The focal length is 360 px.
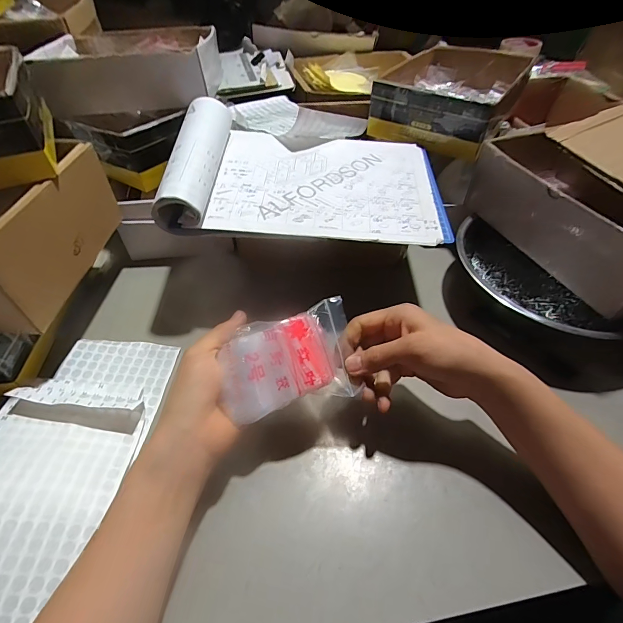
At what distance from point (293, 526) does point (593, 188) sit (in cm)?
53.3

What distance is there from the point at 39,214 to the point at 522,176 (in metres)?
0.52

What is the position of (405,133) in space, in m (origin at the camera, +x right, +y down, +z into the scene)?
(0.140, -0.265, 0.533)

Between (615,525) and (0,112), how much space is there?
59.1 centimetres

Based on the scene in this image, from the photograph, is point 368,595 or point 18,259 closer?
point 368,595

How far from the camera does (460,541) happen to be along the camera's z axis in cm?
30.3

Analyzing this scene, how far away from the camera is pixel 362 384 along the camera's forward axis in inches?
12.77

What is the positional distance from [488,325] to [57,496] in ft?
1.61

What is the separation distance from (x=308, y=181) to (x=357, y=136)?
15.7 centimetres

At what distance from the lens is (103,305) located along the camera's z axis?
480 millimetres

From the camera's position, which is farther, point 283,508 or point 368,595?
point 283,508

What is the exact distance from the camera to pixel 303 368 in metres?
0.31

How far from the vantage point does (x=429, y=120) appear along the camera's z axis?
0.51m

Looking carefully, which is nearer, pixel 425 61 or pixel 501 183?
pixel 501 183

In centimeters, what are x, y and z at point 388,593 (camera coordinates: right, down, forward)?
(6.1, 22.4, 28.5)

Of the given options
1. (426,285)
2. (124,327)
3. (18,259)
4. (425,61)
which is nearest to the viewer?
(18,259)

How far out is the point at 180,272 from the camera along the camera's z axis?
52.2 cm

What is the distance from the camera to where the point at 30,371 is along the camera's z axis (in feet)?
1.32

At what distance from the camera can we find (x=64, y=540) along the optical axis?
0.943 ft

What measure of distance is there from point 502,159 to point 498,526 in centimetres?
40.7

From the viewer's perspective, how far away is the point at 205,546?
30.3cm

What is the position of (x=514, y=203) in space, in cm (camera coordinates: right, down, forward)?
(25.7, -13.7, 45.5)

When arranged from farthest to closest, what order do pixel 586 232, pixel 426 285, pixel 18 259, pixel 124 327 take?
pixel 426 285
pixel 124 327
pixel 586 232
pixel 18 259
